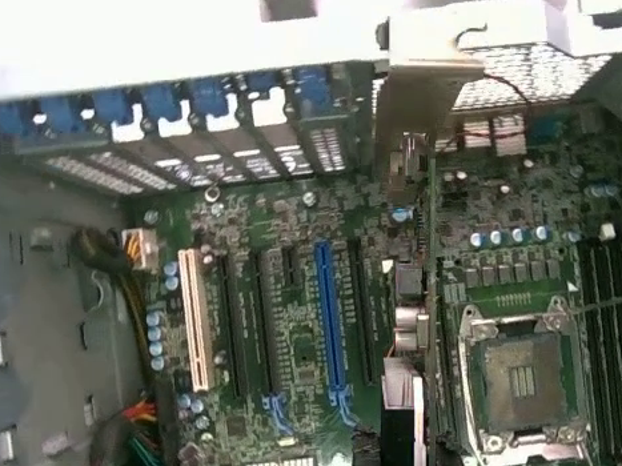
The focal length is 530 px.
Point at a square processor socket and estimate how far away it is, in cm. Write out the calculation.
Pixel: (522, 368)
Opposite edges: (519, 338), (527, 428)
Size in pixels = √((527 − 519)² + (428 − 338)²) = 90 px
Actual size ≈ 5.7 cm
Depth = focal length × actual size ÷ size in pixels = 530 × 5.7 ÷ 90 = 33.6 cm
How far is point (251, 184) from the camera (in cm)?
33.0
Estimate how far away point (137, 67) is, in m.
0.182
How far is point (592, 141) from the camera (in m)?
0.334
